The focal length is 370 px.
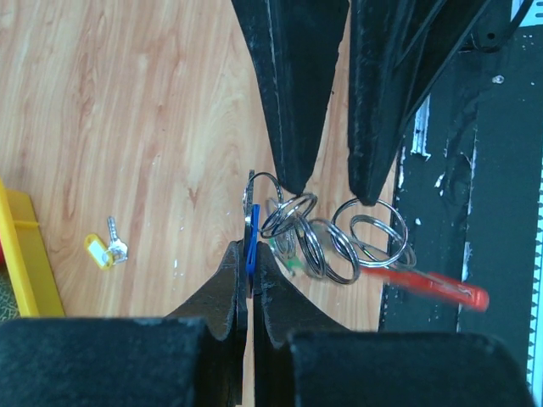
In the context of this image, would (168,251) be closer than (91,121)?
Yes

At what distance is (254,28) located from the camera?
9.8 centimetres

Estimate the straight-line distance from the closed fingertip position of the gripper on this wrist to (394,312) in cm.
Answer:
24.2

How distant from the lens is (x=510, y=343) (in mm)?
318

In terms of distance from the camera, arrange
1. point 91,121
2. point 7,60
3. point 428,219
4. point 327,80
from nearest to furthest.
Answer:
point 327,80, point 428,219, point 91,121, point 7,60

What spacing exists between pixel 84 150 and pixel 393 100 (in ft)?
1.385

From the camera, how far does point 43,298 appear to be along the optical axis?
38.2 centimetres

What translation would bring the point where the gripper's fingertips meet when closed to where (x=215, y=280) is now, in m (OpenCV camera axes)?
(-0.007, 0.003, -0.048)

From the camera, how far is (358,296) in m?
0.351

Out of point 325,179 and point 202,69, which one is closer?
point 325,179

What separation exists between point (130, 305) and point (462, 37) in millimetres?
388

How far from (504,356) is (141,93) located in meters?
0.451

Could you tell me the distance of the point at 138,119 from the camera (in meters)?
0.420

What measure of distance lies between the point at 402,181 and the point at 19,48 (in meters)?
0.509

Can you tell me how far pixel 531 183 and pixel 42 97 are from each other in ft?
1.792

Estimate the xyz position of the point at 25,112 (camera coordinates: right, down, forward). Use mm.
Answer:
(-318, -118, 455)

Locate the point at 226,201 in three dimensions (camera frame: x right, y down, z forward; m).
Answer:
(-0.048, -0.002, 0.387)

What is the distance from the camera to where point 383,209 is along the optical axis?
356mm

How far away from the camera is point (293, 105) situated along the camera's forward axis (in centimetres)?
10.7

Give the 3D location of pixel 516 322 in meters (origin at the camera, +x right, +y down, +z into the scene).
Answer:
(0.208, 0.102, 0.319)

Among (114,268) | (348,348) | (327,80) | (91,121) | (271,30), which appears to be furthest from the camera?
(91,121)

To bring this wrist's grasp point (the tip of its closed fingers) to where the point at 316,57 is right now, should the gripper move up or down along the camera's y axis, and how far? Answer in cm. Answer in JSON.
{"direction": "up", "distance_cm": 6.5}

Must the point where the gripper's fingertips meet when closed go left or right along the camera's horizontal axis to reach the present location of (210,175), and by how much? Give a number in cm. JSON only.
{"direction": "left", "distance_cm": 5.7}

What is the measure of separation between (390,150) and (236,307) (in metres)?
0.060

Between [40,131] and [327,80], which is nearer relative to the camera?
[327,80]

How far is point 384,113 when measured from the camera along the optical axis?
0.095 m

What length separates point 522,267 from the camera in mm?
323
